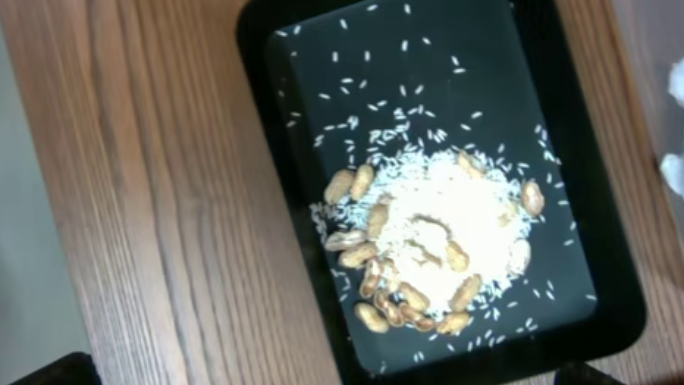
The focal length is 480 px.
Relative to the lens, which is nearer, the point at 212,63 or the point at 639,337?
the point at 639,337

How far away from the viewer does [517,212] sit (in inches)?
12.58

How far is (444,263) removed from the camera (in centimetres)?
31.3

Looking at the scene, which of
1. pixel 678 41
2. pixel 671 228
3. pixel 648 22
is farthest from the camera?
pixel 671 228

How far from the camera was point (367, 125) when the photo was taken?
12.85 inches

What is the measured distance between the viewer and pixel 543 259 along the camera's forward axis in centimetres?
32.2

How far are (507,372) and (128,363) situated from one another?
0.263m

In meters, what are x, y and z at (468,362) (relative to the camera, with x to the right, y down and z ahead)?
(0.086, 0.115, 0.321)

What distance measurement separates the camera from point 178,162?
13.12 inches

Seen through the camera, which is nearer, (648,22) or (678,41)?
(678,41)

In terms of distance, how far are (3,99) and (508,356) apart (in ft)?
4.236

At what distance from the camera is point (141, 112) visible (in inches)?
13.16

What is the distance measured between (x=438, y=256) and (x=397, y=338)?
0.214ft

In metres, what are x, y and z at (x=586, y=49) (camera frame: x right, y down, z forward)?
(0.163, -0.095, 0.325)

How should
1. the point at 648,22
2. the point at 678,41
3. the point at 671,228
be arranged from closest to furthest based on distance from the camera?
the point at 678,41 → the point at 648,22 → the point at 671,228

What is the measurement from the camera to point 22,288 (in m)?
1.131

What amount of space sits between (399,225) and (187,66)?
0.184 meters

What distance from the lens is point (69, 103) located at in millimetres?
337

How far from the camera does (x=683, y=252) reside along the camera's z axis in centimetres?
31.9

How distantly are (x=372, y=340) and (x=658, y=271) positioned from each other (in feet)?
0.648

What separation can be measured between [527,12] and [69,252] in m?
0.355

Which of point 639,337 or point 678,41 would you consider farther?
point 639,337

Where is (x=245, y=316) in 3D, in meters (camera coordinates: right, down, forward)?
(-0.068, 0.087, 0.331)
